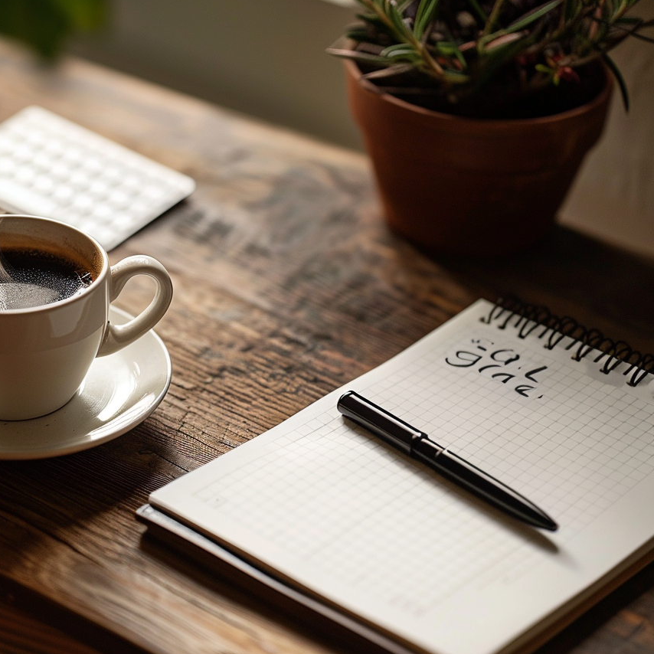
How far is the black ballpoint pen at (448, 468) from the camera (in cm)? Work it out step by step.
Edges: (340, 398), (556, 527)
True size across the view ~ 17.5 cm
Size in pixels = sqrt((556 - 340)**2 + (527 - 398)**2) = 252 px
Focal length ~ 850 px
Depth = focal length * true size / size in pixels = 850 * 17.5 / 252 = 59.0 cm
